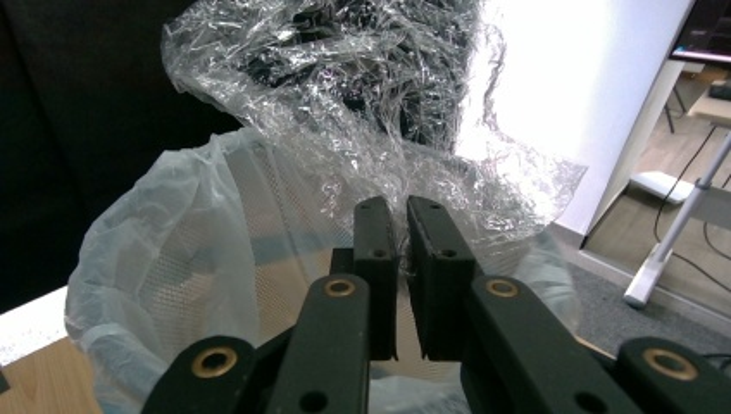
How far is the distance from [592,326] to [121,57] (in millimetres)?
1750

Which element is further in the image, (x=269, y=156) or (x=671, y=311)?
(x=671, y=311)

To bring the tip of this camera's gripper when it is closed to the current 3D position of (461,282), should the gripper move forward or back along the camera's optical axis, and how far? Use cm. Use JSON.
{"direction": "back", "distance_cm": 3.7}

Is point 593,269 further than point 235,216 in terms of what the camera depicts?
Yes

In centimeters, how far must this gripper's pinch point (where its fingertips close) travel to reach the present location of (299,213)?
21.3

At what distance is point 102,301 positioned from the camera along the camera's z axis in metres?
0.147

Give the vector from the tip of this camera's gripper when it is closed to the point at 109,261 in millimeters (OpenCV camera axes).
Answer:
(-124, 18, 55)

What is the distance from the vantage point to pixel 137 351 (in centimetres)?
12.7

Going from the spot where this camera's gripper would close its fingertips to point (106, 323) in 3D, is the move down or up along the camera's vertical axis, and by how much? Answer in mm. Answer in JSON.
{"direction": "down", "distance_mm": 37}

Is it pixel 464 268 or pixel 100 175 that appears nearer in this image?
pixel 464 268

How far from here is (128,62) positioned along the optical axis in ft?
3.224

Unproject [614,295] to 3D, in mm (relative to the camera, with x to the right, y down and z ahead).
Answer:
(1023, 366, 1524)

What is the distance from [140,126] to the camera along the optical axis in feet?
3.478

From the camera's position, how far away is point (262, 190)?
29.0 cm

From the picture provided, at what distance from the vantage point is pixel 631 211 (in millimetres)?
2013

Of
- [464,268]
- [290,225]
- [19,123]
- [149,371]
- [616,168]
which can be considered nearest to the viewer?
[464,268]

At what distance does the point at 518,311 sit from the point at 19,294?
137.2 cm

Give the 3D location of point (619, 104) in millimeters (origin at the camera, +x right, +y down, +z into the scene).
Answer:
(978, -392, 1426)

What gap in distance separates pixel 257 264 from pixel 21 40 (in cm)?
95.1

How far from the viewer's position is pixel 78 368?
403mm

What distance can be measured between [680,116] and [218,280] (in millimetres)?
4227

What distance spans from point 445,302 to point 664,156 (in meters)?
3.306

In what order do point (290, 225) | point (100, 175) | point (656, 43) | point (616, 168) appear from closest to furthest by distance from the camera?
1. point (290, 225)
2. point (100, 175)
3. point (656, 43)
4. point (616, 168)

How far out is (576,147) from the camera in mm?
1577

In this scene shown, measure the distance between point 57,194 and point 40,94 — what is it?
0.260 m

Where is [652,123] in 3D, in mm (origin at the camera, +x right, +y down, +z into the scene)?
(1350, -391, 1744)

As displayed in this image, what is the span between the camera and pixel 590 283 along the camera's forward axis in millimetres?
1580
